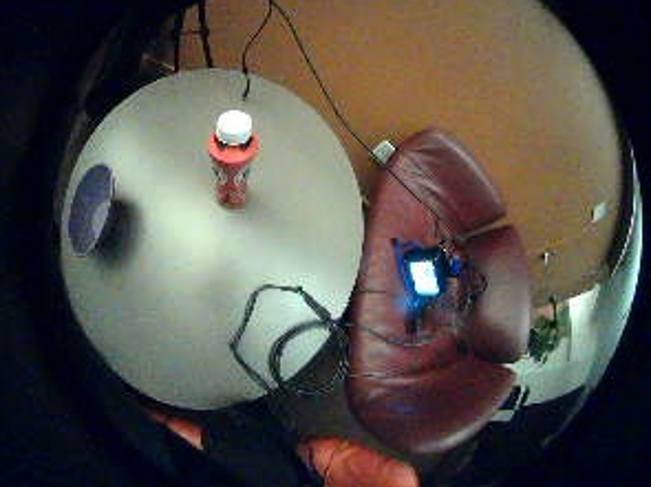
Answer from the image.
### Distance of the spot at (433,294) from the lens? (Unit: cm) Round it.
Roughly 41 centimetres.

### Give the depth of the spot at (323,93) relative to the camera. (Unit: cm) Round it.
Roughly 55 centimetres.

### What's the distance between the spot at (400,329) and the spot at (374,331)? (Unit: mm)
Roughly 88 millimetres.

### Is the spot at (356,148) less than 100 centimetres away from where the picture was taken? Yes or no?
Yes.

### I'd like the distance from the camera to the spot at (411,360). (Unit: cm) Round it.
Roughly 34 centimetres.

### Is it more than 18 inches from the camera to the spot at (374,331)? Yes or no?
No.

